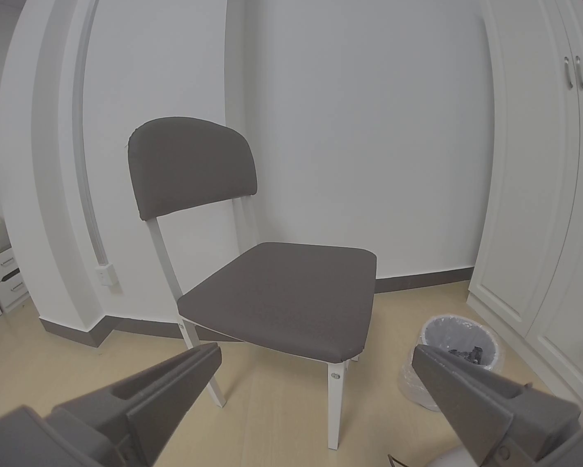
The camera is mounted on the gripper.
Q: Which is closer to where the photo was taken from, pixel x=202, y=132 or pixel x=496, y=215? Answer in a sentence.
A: Comparing how far pixel x=202, y=132 and pixel x=496, y=215 are from the camera, the nearer is pixel x=202, y=132.
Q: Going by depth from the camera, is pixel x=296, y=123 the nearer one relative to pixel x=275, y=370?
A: No
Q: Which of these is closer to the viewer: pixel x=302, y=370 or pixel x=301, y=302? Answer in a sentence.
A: Looking at pixel x=302, y=370 and pixel x=301, y=302, what sits nearer the lens is pixel x=301, y=302.
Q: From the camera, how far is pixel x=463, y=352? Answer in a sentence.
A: The depth of pixel x=463, y=352 is 469 mm.
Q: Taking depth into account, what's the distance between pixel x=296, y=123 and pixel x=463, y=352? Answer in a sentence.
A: The vector from pixel x=296, y=123 to pixel x=463, y=352 has a length of 1041 mm.
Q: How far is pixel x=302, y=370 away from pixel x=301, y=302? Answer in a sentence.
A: Measured in 3D, the distance from pixel x=302, y=370 to pixel x=301, y=302 is 475 mm.
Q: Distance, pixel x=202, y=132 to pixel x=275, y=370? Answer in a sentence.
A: Measured point to point, pixel x=202, y=132 and pixel x=275, y=370 are 773 mm apart.
